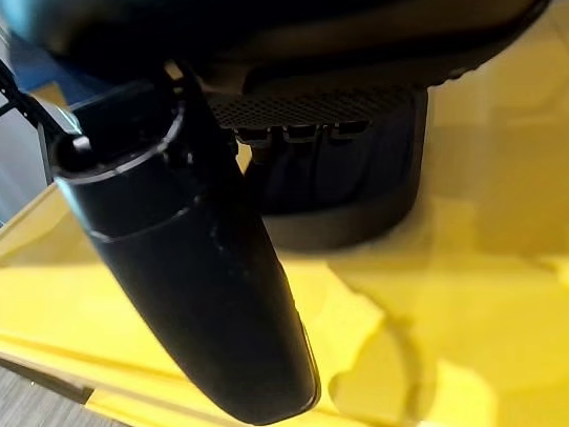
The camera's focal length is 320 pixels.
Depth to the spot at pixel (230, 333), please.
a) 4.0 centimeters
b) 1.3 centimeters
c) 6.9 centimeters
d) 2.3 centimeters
c)
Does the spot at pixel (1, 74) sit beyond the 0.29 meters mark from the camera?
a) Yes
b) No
a)
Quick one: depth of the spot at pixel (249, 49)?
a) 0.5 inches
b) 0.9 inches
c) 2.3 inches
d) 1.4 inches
c)
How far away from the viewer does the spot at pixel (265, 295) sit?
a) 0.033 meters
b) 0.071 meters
b)
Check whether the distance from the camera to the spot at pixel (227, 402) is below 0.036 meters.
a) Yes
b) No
b)
